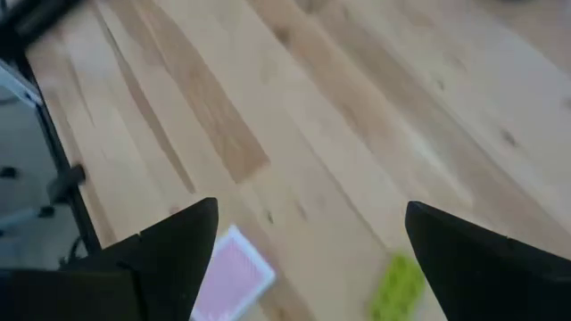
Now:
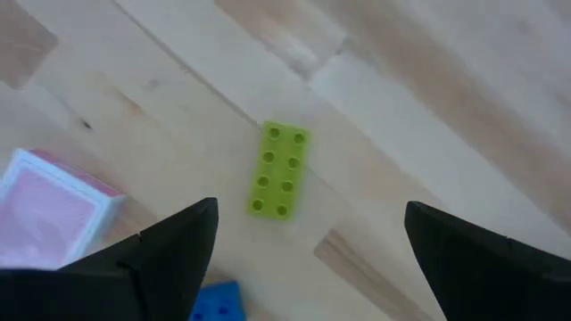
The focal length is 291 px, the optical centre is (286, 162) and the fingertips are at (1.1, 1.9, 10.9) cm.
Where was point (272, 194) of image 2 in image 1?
[389, 310]
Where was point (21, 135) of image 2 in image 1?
[232, 214]
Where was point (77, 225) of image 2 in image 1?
[249, 285]
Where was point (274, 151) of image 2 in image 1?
[398, 277]
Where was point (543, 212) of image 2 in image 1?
out of view
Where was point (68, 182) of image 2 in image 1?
[253, 255]
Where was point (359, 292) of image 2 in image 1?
out of view
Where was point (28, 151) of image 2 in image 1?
[238, 229]
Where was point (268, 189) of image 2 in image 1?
[388, 305]
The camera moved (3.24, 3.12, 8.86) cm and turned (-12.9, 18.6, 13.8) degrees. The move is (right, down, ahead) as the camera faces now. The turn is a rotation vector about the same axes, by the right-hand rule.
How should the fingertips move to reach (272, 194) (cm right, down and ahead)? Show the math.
Match in image 1: (389, 310)
Lens distortion: small
Corrected for the turn = (389, 310) rotated by (12.9, -18.6, -13.8) degrees = (308, 214)
Disparity in x = 308 − 272 = 36 px
Pixels from centre = 308 − 286 = 22 px
Depth = (focal length × move right − pixels from centre × move ahead) ÷ disparity = (291 × 3.24 − 22 × 8.86) ÷ 36 = (942.84 − 194.92) ÷ 36 = 747.92 ÷ 36 = 20.8 cm
Right of the camera = (x − centre x) × depth ÷ focal length = (272 − 286) × 20.8 ÷ 291 = -1.0 cm
Down from the camera = (y − centre y) × depth ÷ focal length = (194 − 162) × 20.8 ÷ 291 = 2.3 cm
Offset = (right, down, depth) − fingertips = (-1.0, 2.3, 20.8) − (1.1, 1.9, 10.9) = (-2.1, 0.4, 9.9) cm
Between the fingers? no
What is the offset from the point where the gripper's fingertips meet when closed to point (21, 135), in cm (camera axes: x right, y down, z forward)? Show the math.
Match in image 1: (232, 214)
Lens distortion: small
Corrected for the turn = (232, 214) rotated by (12.9, -18.6, -13.8) degrees = (135, 175)
Disparity in x = 135 − 21 = 114 px
Pixels from centre = 135 − 286 = -151 px
Depth = (focal length × move right − pixels from centre × move ahead) ÷ disparity = (291 × 3.24 − (-151) × 8.86) ÷ 114 = (942.84 − (-1337.86)) ÷ 114 = 2280.7 ÷ 114 = 20.0 cm
Right of the camera ≈ -18.4 cm
Down from the camera ≈ -1.8 cm
Offset = (right, down, depth) − fingertips = (-18.4, -1.8, 20.0) − (1.1, 1.9, 10.9) = (-19.5, -3.7, 9.1) cm
Between the fingers? no
